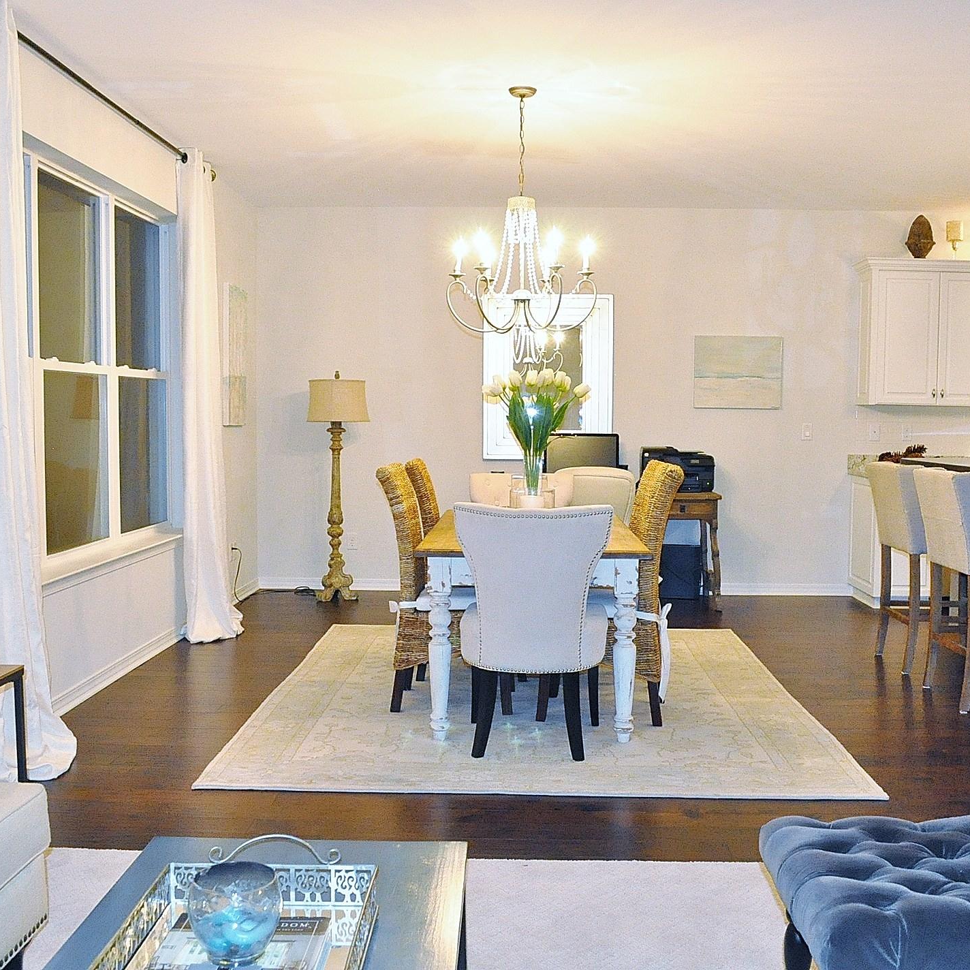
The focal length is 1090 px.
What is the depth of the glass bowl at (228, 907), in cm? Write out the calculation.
Endpoints: (233, 861), (233, 966)
Real size ~ 15.9 cm
Size in pixels = 966 - 861 = 105 px
Distance from the camera = focal length * real size / size in pixels = 1090 * 15.9 / 105 = 165.1 cm
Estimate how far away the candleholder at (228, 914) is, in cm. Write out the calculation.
Endpoints: (234, 861), (234, 967)
Real size ~ 16.0 cm
Size in pixels = 967 - 861 = 106 px
Distance from the camera = focal length * real size / size in pixels = 1090 * 16.0 / 106 = 164.5 cm
